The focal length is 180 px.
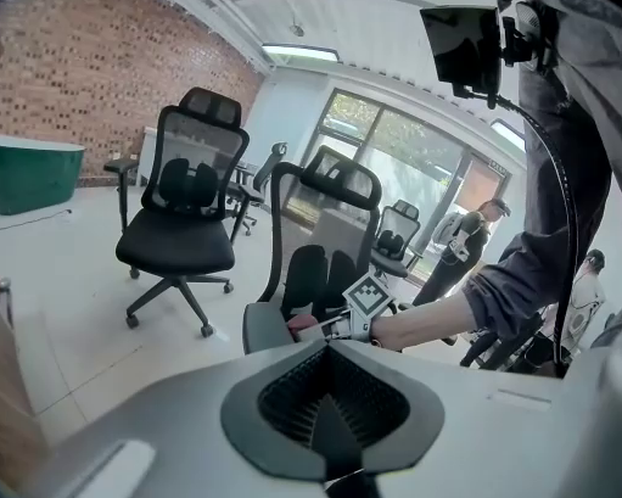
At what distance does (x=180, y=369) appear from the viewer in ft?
2.082

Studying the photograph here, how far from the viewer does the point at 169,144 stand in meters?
0.770

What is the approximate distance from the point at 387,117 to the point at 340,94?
103.1 cm

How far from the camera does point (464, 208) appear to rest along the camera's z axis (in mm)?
2517

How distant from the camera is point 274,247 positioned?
58.1 cm

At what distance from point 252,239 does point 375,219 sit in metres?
1.656

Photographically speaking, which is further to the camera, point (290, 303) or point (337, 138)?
point (337, 138)

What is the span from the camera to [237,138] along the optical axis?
963 millimetres

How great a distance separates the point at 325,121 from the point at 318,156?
3276 mm

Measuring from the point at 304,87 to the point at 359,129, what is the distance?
132.8 cm

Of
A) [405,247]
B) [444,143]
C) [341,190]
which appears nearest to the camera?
[341,190]

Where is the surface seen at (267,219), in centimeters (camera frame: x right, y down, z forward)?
(-73.5, -48.9, 303.7)

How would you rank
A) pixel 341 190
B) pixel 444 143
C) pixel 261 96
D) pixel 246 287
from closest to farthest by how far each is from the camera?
pixel 341 190, pixel 246 287, pixel 444 143, pixel 261 96

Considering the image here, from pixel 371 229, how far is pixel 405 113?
321.2 centimetres

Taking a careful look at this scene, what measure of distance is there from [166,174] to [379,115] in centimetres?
340.5

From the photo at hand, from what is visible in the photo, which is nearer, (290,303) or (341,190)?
(290,303)

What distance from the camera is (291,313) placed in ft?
2.091

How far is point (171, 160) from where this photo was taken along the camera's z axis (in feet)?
2.636

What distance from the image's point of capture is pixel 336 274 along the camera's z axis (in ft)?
2.317

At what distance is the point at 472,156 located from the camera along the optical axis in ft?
7.501

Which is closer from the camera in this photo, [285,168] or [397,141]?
[285,168]

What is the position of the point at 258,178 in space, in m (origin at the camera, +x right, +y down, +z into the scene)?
(-0.680, -0.907, 2.262)

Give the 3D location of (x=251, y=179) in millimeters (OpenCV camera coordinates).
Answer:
(-812, -935, 2365)
